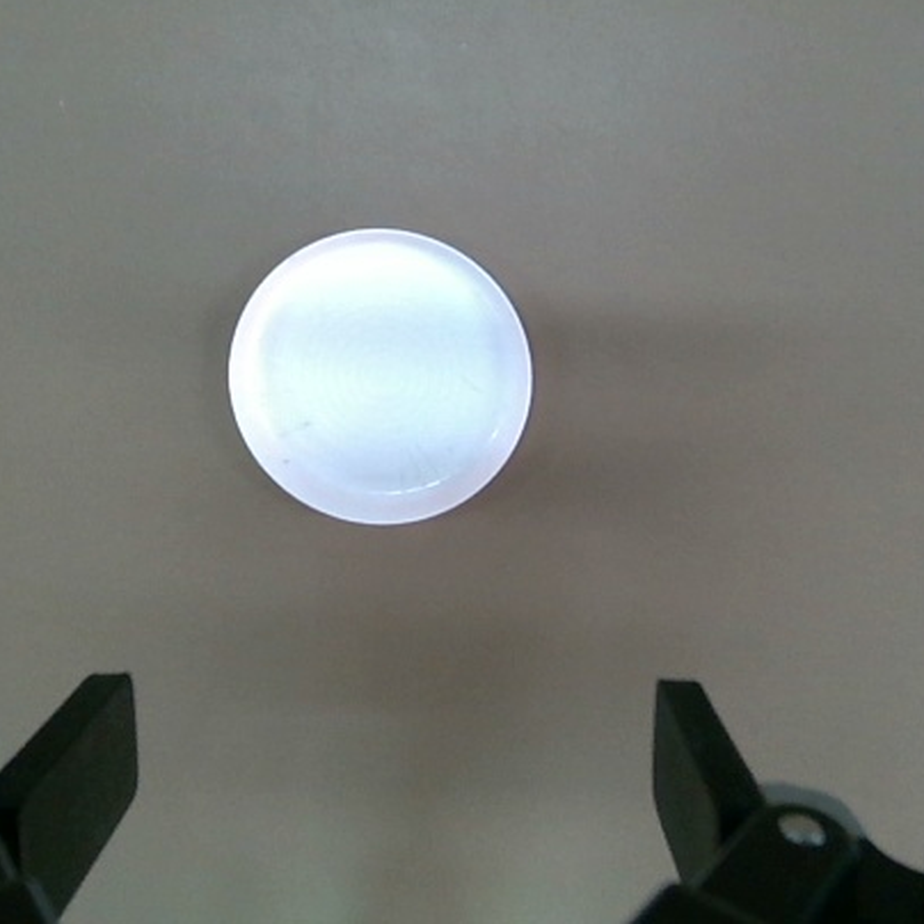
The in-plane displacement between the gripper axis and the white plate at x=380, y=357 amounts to 1.4 inches to the left and 1.1 inches up.
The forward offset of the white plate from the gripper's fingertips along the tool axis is 15.6 inches.
